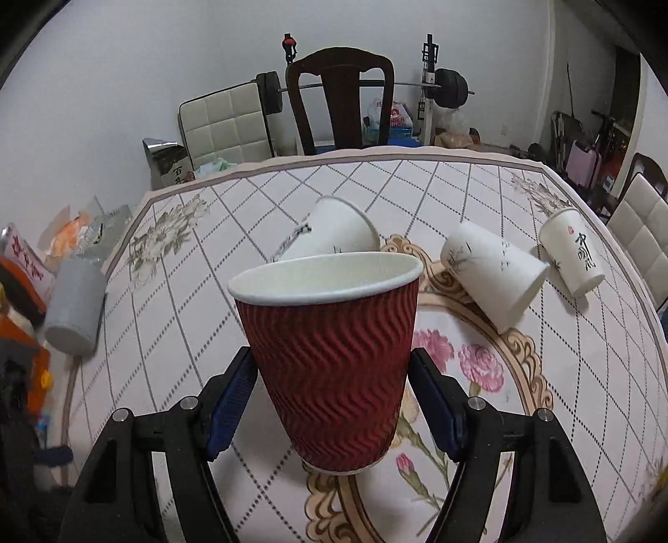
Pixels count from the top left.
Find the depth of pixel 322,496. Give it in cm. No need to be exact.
Roughly 13 centimeters from the viewpoint.
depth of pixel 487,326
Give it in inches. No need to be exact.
About 8 inches.
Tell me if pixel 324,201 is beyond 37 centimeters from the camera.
No.
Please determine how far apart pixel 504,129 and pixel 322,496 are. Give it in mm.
I get 3039 millimeters.
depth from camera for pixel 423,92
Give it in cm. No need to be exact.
It's roughly 146 centimeters from the lens.
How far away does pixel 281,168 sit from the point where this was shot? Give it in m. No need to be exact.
I'd say 0.40 meters.
